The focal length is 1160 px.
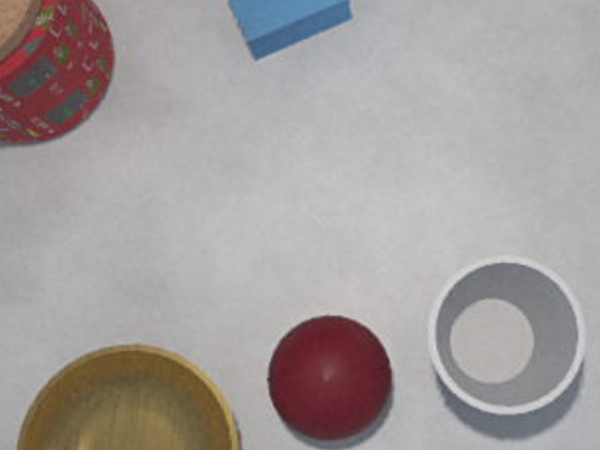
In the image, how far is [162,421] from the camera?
56.3 cm

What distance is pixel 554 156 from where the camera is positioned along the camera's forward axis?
0.57m

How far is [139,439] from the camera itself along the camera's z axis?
1.845 ft

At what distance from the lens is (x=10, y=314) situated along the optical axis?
579 mm

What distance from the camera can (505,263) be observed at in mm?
489

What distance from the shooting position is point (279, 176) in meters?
0.58

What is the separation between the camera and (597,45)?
1.887 feet

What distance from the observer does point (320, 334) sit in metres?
0.52
